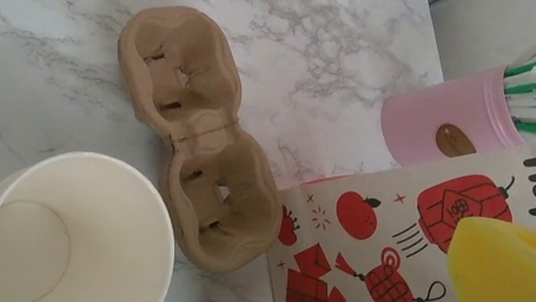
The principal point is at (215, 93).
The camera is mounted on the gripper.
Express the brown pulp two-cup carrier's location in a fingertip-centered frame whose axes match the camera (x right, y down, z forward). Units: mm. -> (2, 56, 316)
